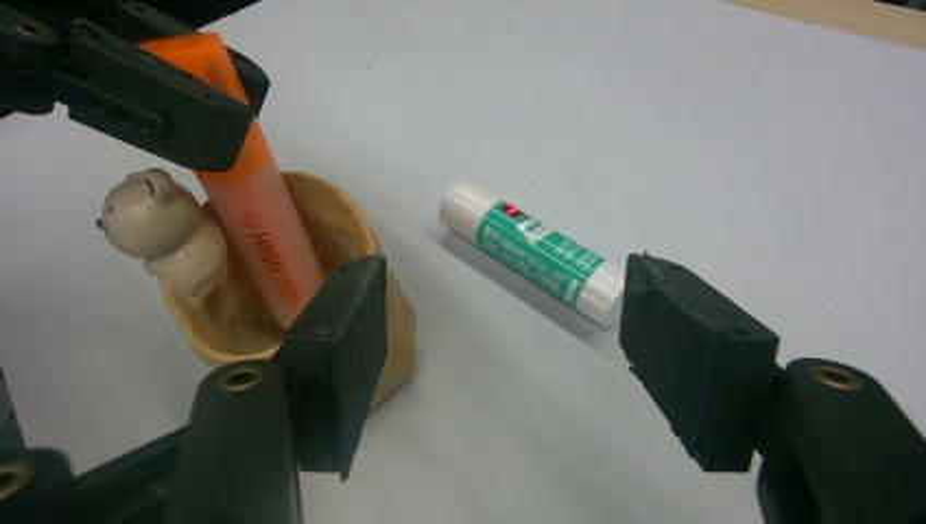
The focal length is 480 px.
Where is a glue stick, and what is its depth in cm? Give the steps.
Location: (531, 254)
Edge pixels: (518, 274), (549, 227)
Size in the image = √((549 - 518)² + (274 - 227)²) = 56 px
Real size ≈ 2.5 cm
Distance from the camera = focal length × real size / size in the image = 480 × 2.5 / 56 = 21.4 cm
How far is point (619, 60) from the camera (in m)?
0.326
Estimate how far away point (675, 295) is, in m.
0.080
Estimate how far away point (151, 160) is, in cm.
31.4
